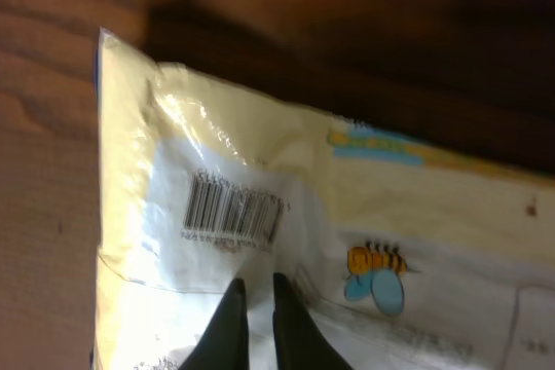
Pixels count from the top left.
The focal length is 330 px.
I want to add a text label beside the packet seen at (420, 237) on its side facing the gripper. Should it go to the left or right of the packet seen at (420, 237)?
Left
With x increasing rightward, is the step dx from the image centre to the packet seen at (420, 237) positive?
Yes
